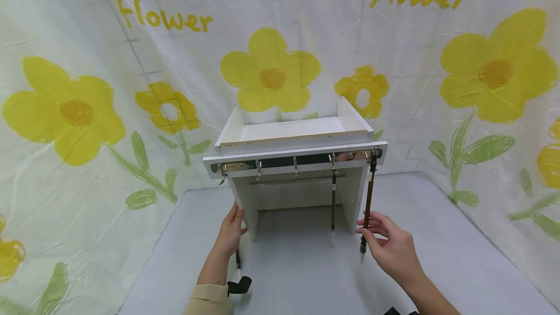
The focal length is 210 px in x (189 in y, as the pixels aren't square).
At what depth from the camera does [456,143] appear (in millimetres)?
599

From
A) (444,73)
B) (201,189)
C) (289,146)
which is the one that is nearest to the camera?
(289,146)

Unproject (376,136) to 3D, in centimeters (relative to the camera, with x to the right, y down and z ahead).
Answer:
(31.2, -8.0, 69.5)

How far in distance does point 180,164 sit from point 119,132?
219 millimetres

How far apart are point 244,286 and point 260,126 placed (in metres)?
0.48

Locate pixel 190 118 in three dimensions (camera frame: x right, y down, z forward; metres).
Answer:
(-0.294, -0.137, 0.657)

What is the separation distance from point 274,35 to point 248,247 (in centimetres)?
65.5

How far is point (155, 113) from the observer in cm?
62.9

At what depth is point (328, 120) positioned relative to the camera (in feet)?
2.10

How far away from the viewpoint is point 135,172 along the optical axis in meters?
0.62

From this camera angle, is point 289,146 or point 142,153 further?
point 142,153

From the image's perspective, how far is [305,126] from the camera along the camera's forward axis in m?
0.62

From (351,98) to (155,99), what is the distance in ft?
1.88

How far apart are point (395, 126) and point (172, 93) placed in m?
0.72

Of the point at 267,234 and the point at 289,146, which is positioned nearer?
the point at 289,146

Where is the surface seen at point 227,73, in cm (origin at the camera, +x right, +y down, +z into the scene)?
(-15.3, -25.5, 56.6)

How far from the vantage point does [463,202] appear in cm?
63.3

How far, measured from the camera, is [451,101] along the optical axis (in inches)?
22.83

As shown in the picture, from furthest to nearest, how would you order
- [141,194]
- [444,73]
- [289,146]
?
[141,194]
[444,73]
[289,146]

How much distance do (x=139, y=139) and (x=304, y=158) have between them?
0.54 m

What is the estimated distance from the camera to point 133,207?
0.60m

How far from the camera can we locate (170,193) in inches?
30.52
